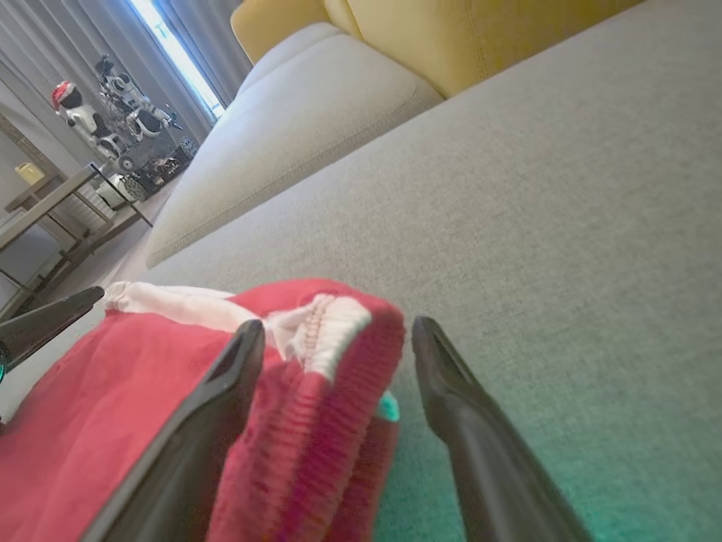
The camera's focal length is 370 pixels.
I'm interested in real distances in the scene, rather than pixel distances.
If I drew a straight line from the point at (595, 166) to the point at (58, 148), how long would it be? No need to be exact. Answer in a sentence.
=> The estimated distance from the point at (58, 148) to the point at (595, 166) is 4261 millimeters.
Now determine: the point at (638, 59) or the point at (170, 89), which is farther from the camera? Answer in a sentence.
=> Between the point at (638, 59) and the point at (170, 89), the more distant from the lens is the point at (170, 89).
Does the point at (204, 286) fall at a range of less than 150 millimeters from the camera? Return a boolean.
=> false
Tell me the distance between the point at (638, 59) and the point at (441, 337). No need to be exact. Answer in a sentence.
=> The point at (638, 59) and the point at (441, 337) sit about 240 millimeters from each other.
